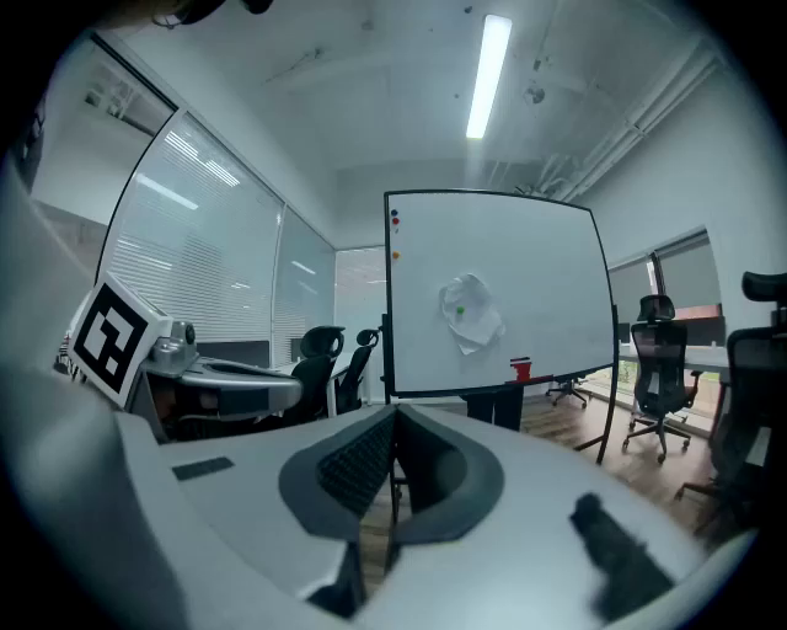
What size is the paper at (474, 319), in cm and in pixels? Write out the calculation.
Actual size ~ 29.4 cm
Edges: (454, 278), (487, 344)
Size in pixels = sqrt((487 - 454)**2 + (344 - 278)**2) = 74 px
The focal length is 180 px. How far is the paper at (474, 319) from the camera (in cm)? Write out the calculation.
Distance from the camera = focal length * actual size / size in pixels = 180 * 29.4 / 74 = 71.5 cm
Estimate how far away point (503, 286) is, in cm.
70.1
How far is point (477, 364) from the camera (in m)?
0.69
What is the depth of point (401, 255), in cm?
74.5
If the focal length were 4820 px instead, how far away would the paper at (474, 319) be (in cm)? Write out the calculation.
Distance from the camera = focal length * actual size / size in pixels = 4820 * 29.4 / 74 = 1915.0 cm
